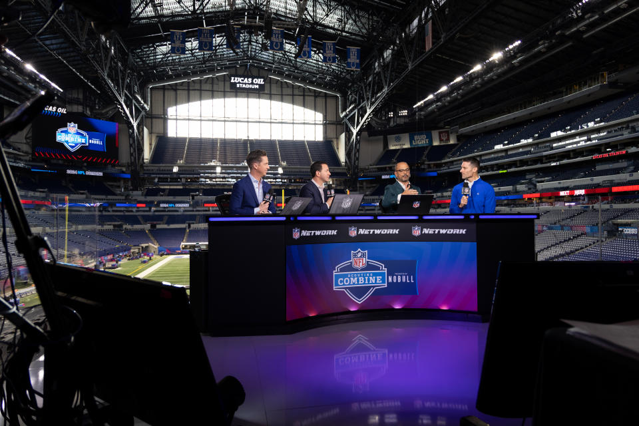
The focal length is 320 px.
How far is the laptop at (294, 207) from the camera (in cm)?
383.6
